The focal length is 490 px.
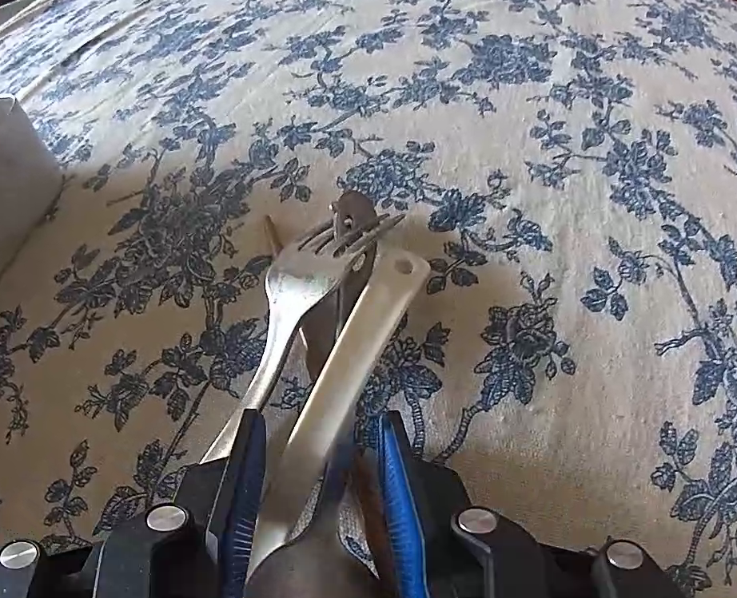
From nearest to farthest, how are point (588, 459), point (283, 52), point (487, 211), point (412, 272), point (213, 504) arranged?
point (213, 504), point (588, 459), point (412, 272), point (487, 211), point (283, 52)

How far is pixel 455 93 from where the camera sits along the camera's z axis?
223mm

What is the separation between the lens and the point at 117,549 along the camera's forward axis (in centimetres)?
6.3

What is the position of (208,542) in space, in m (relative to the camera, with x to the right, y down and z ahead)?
(-0.026, 0.041, 0.072)

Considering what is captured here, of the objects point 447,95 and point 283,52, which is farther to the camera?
point 283,52

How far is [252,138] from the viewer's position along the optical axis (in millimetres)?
213

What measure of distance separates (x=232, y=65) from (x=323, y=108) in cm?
8.7

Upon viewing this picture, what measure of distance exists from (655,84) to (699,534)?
0.233 metres

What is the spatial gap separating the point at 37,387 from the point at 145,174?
0.367 ft

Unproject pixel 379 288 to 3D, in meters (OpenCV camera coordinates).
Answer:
(0.003, -0.003, 0.136)

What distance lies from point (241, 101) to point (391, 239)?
12.8cm

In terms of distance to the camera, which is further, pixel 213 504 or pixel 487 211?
pixel 487 211

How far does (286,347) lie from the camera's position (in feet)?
0.454

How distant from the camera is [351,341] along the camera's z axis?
0.124 metres

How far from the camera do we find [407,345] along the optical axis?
0.486 feet

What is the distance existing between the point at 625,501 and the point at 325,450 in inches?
3.30

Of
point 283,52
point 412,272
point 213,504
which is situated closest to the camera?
point 213,504

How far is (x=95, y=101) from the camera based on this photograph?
0.873ft

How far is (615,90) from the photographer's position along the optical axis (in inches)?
8.74

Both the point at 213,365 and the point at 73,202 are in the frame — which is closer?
the point at 213,365

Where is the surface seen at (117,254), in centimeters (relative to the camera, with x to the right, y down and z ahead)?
(-10.2, -1.9, 18.2)

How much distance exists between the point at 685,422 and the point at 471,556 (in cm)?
9.5

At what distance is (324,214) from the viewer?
7.20 inches
